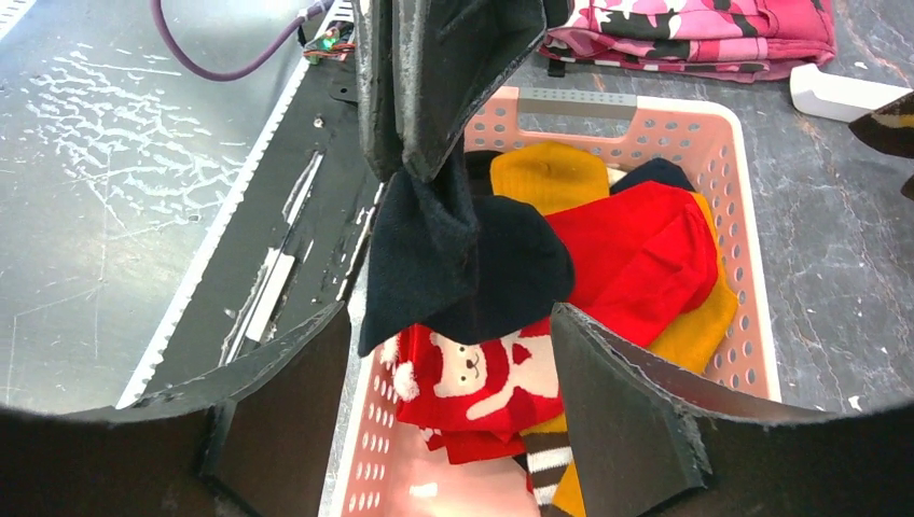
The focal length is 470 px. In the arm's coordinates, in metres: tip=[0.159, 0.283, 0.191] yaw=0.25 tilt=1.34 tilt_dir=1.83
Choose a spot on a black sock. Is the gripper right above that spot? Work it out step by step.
Black sock: pixel (464, 260)
Going straight down, the gripper lands at: (449, 312)
Error right in the picture ≈ 0.005 m
Error up in the picture ≈ 0.011 m
Picture right, in the arm's axes = (cos(yaw), sin(yaw)) = (cos(0.25), sin(0.25)) = (0.969, 0.247)
Picture up, in the arm's axes = (-sin(yaw), cos(yaw)) = (-0.247, 0.969)
Move = error right × picture right + error up × picture up = 0.005 × (0.969, 0.247) + 0.011 × (-0.247, 0.969) = (0.002, 0.012) m
Goal = tip + move = (0.159, 0.283) + (0.002, 0.012) = (0.161, 0.295) m
Length of the move = √(0.002² + 0.012²) = 0.012 m
Lined up (within 0.02 m)? 0.012 < 0.02, so yes
